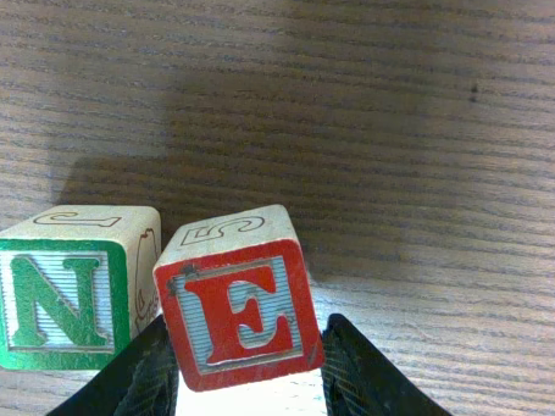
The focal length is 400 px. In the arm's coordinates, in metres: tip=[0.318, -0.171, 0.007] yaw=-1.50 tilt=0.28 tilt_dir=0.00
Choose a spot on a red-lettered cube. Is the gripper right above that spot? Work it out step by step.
Red-lettered cube: pixel (232, 281)
Going straight down, the gripper lands at: (243, 336)
Gap right in the picture: about -0.003 m
Gap up in the picture: about 0.019 m
Picture right, in the arm's axes = (cos(yaw), sin(yaw)) = (cos(-1.50), sin(-1.50)) = (0.071, -0.997)
Picture up, in the arm's axes = (-sin(yaw), cos(yaw)) = (0.997, 0.071)
Move = gap right * picture right + gap up * picture up = -0.003 * (0.071, -0.997) + 0.019 * (0.997, 0.071) = (0.019, 0.004) m
Goal = tip + move = (0.318, -0.171) + (0.019, 0.004) = (0.337, -0.167) m
Length of the move = sqrt(0.019^2 + 0.004^2) = 0.019 m
Lined up (within 0.02 m)? 0.019 < 0.02, so yes
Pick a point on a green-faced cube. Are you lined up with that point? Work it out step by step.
Green-faced cube: pixel (68, 262)
Going straight down, the gripper lands at: (243, 336)
Gap right in the picture: about -0.035 m
Gap up in the picture: about 0.023 m
Picture right, in the arm's axes = (cos(yaw), sin(yaw)) = (cos(-1.50), sin(-1.50)) = (0.071, -0.997)
Picture up, in the arm's axes = (-sin(yaw), cos(yaw)) = (0.997, 0.071)
Move = gap right * picture right + gap up * picture up = -0.035 * (0.071, -0.997) + 0.023 * (0.997, 0.071) = (0.020, 0.037) m
Goal = tip + move = (0.318, -0.171) + (0.020, 0.037) = (0.338, -0.134) m
Length of the move = sqrt(0.020^2 + 0.037^2) = 0.042 m
Lined up (within 0.02 m)? 0.042 >= 0.02, so no
